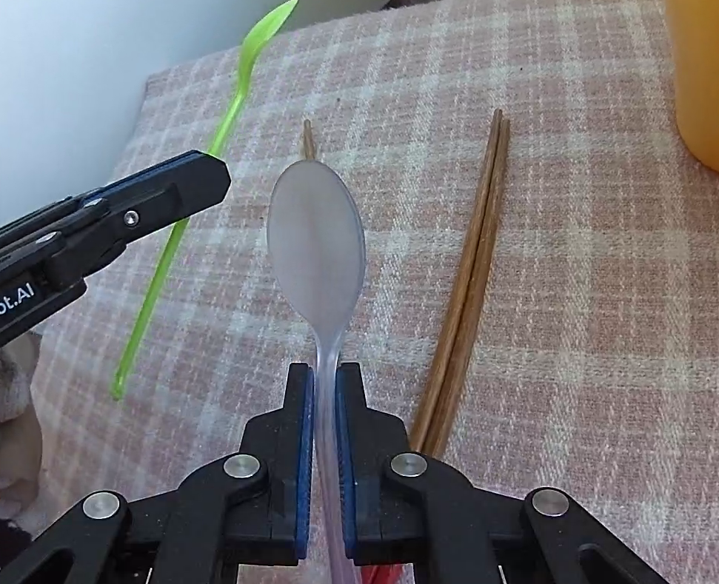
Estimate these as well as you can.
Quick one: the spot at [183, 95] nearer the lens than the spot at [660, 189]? nope
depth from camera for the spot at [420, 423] 0.160 m
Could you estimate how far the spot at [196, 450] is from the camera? 0.208 m
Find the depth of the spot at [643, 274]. 0.145 m
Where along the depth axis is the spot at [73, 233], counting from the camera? 0.110 m
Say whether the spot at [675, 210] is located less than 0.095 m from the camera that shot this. nope
